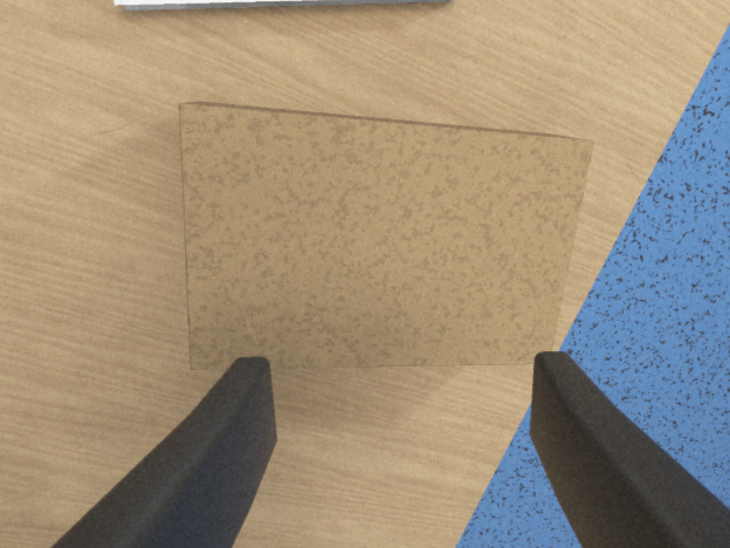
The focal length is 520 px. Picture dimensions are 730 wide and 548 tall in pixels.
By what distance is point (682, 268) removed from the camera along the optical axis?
1263 millimetres

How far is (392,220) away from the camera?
0.227 meters

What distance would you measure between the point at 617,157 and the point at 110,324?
285 millimetres

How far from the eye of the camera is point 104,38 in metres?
0.233

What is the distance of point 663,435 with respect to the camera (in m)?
1.437

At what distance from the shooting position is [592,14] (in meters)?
0.253

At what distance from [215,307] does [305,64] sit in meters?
0.119

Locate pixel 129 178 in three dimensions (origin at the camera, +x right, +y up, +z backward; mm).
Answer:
(-110, 45, -253)

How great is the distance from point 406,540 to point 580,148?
276 millimetres

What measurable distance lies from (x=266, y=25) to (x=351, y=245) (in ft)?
0.352

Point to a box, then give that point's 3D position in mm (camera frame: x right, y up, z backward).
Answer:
[372, 238], at (4, 16, -229)

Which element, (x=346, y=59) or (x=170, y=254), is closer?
(x=346, y=59)

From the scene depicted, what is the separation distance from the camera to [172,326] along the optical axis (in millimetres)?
279

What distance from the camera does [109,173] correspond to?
251 mm

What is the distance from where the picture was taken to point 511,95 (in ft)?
0.857

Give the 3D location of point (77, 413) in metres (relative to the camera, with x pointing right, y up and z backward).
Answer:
(-0.152, -0.074, -0.289)
